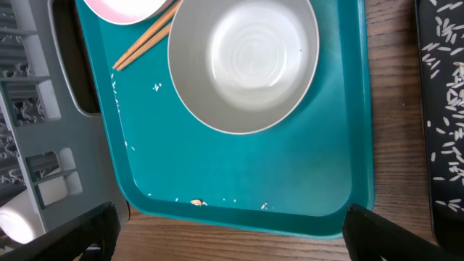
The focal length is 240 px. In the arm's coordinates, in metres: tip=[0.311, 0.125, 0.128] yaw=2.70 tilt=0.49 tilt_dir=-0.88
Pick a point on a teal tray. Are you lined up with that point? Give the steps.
Teal tray: pixel (297, 166)
Spot straight below the gripper: (294, 138)
Offset right in the image ~ 0.005 m
Offset up in the image ~ -0.026 m
Image right, in the arm's axes = (cos(yaw), sin(yaw)) = (cos(2.70), sin(2.70)) = (-0.904, 0.427)
Image up, in the arm's axes = (-sin(yaw), cos(yaw)) = (-0.427, -0.904)
Move = offset right * image right + offset up * image up = 0.005 * (-0.904, 0.427) + (-0.026) * (-0.427, -0.904) = (0.007, 0.026) m
New position = tip + move = (0.311, 0.125) + (0.007, 0.026) = (0.318, 0.151) m
Length of the move = sqrt(0.007**2 + 0.026**2) = 0.027 m
Lined up (within 0.02 m)? 0.027 >= 0.02, so no
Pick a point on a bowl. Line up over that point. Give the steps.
Bowl: pixel (243, 43)
Spot straight below the gripper: (294, 138)
Offset right in the image ~ -0.049 m
Offset up in the image ~ 0.082 m
Image right, in the arm's axes = (cos(yaw), sin(yaw)) = (cos(2.70), sin(2.70)) = (-0.904, 0.427)
Image up, in the arm's axes = (-sin(yaw), cos(yaw)) = (-0.427, -0.904)
Move = offset right * image right + offset up * image up = -0.049 * (-0.904, 0.427) + 0.082 * (-0.427, -0.904) = (0.009, -0.095) m
New position = tip + move = (0.311, 0.125) + (0.009, -0.095) = (0.320, 0.030) m
Length of the move = sqrt(0.009**2 + (-0.095)**2) = 0.095 m
Lined up before moving (within 0.02 m)? 0.095 >= 0.02, so no
